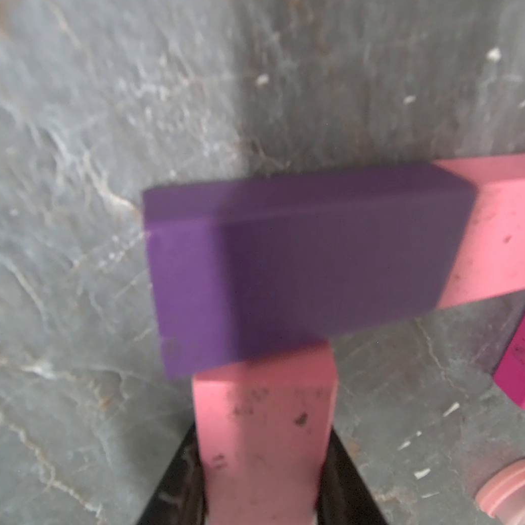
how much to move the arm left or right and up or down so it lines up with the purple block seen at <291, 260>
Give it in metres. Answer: right by 0.004 m, then up by 0.061 m
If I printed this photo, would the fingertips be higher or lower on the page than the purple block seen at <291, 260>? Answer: lower
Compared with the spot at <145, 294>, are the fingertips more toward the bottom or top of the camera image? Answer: bottom
